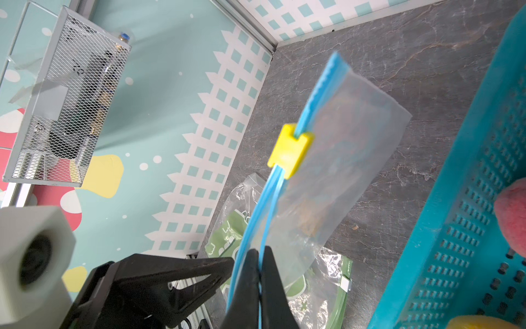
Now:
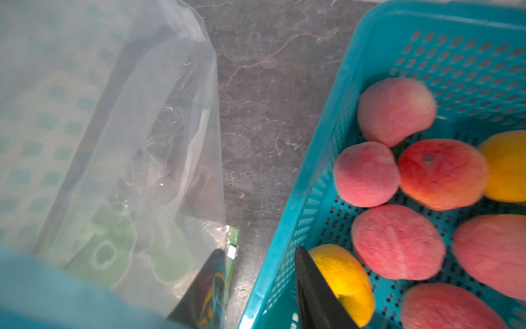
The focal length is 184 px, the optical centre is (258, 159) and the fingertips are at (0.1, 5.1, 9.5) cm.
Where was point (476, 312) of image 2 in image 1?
out of view
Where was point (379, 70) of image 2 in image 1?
out of view
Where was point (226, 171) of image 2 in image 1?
[338, 199]
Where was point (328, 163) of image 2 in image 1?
[481, 197]
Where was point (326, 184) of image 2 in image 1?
[484, 228]
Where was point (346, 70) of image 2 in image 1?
[497, 76]
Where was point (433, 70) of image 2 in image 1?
out of view
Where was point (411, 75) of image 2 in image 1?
out of view
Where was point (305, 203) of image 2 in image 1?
[438, 244]
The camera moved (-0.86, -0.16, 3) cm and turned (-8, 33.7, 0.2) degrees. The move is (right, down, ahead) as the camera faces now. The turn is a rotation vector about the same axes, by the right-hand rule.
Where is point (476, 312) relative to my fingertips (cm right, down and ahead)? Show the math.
In image 1: out of view, so can't triangulate
Depth ≈ 15.6 cm
Right of the camera ≈ 18.5 cm
Down from the camera ≈ 12.1 cm
From the fingertips = (right, down, depth) - fingertips = (18.5, 12.1, 15.6) - (0.1, 5.1, 9.5) = (18.4, 7.0, 6.1) cm
Is that point where the fingertips would close? no
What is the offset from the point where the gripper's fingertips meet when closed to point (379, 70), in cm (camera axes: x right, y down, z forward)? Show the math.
In image 1: out of view, so can't triangulate
Depth ≈ 21.1 cm
Right of the camera ≈ 13.9 cm
Down from the camera ≈ -9.4 cm
From the fingertips = (right, down, depth) - fingertips = (13.9, -9.4, 21.1) - (0.1, 5.1, 9.5) = (13.8, -14.5, 11.6) cm
Is that point where the fingertips would close? no
